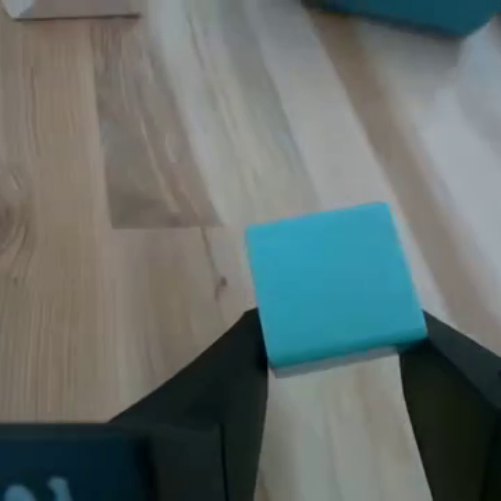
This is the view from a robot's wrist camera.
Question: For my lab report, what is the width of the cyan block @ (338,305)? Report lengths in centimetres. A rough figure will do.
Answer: approx. 3 centimetres

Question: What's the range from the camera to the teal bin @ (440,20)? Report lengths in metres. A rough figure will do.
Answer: approx. 0.32 metres

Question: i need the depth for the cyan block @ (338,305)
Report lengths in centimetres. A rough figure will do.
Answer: approx. 8 centimetres

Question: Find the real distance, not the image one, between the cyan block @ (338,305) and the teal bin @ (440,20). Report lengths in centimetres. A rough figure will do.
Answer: approx. 31 centimetres

